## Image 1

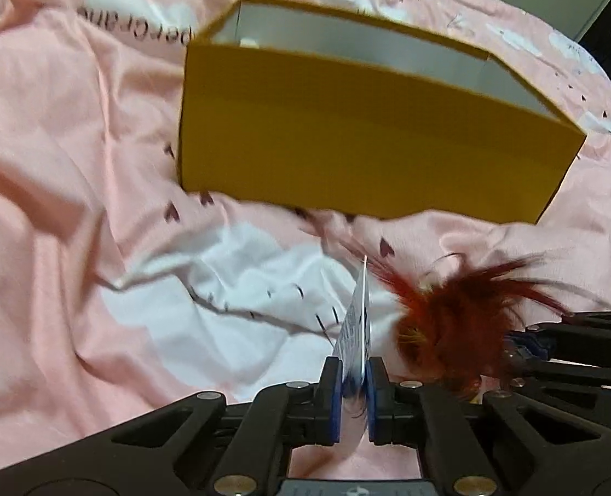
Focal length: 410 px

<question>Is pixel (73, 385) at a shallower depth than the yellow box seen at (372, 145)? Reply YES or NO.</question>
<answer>YES</answer>
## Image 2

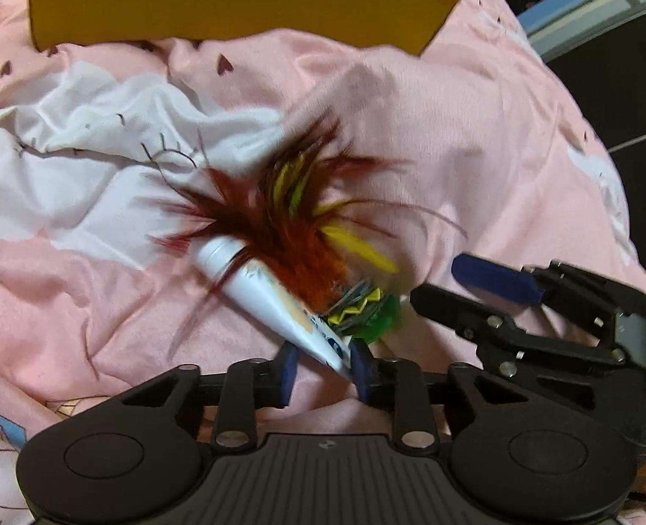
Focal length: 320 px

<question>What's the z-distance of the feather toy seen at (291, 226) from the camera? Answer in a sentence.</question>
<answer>It's 16.6 centimetres away.</answer>
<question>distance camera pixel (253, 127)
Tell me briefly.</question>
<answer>16.2 centimetres from the camera.</answer>
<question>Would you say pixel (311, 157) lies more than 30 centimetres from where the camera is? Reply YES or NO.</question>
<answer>NO</answer>
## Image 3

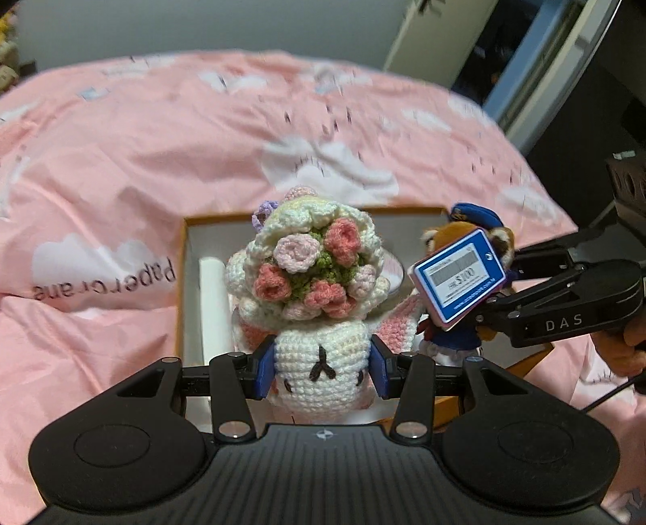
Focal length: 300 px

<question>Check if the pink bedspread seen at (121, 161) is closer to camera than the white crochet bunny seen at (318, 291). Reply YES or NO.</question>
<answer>NO</answer>
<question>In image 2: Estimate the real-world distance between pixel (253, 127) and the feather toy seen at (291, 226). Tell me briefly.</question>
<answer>Close to 6.0 centimetres.</answer>
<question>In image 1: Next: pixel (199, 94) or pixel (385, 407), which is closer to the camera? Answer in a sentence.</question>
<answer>That would be pixel (385, 407).</answer>
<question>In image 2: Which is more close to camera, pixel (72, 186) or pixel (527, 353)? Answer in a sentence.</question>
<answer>Pixel (527, 353) is in front.</answer>
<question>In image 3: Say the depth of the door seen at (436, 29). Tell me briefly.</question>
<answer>Roughly 129.1 centimetres.</answer>
